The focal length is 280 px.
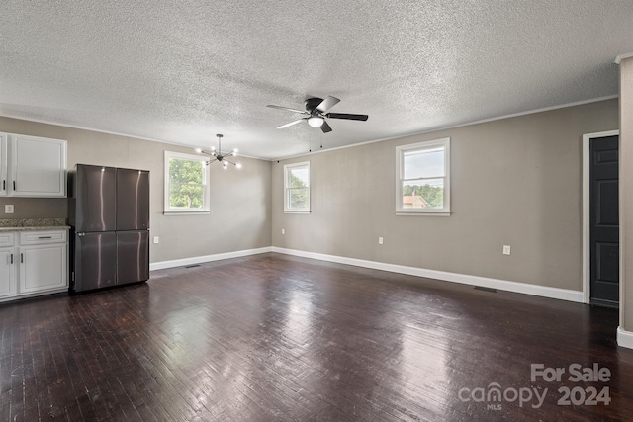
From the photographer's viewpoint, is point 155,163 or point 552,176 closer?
point 552,176

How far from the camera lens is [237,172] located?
7047mm

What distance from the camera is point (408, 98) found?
3479 millimetres

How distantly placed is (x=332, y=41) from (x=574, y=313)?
12.9ft

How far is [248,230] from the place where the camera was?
290 inches

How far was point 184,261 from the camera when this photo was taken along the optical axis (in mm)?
6039

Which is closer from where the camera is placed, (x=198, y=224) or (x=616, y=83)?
(x=616, y=83)

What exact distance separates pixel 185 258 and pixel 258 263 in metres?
1.54

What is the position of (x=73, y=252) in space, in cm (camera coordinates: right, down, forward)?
(-359, 61, 419)

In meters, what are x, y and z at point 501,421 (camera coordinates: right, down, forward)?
(1.08, 1.23, 1.66)

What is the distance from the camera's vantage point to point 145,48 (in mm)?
2404

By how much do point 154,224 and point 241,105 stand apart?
3358 millimetres

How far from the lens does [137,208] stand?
473 cm

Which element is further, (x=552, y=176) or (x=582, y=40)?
(x=552, y=176)

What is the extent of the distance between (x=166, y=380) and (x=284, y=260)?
4598 mm

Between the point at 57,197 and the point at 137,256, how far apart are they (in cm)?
142

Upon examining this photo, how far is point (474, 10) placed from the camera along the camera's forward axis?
194cm

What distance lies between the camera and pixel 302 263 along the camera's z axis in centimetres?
627

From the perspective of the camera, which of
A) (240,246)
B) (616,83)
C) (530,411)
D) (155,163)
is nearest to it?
(530,411)

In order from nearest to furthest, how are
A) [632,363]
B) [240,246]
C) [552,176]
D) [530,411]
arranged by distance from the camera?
[530,411] < [632,363] < [552,176] < [240,246]

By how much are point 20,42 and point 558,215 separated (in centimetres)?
599

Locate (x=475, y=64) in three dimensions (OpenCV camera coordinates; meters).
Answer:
(1.49, -1.37, 2.66)

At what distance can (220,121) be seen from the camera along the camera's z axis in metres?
4.38
